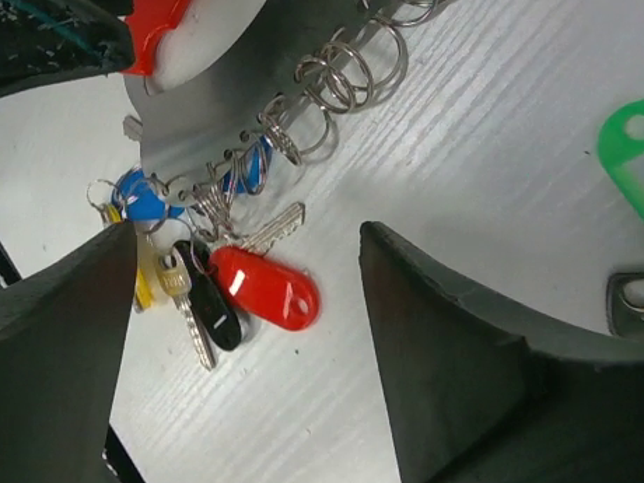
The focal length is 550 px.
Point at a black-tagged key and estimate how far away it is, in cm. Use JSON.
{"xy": [213, 308], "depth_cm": 21.2}
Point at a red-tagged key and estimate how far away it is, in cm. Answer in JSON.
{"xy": [265, 287], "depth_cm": 19.7}
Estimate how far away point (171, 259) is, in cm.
22.9
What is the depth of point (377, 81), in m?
0.168
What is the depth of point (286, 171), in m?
0.192
